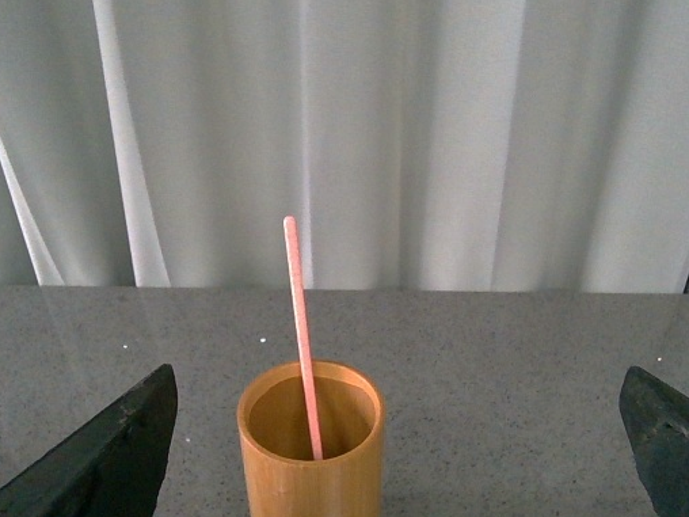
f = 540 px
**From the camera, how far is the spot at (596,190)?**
60.5 cm.

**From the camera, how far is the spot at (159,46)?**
51.2 cm.

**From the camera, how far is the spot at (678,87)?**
52.9 cm.

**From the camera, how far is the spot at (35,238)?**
63.2 cm.

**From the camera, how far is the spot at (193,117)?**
55.8 cm.

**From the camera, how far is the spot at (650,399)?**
9.1 cm.

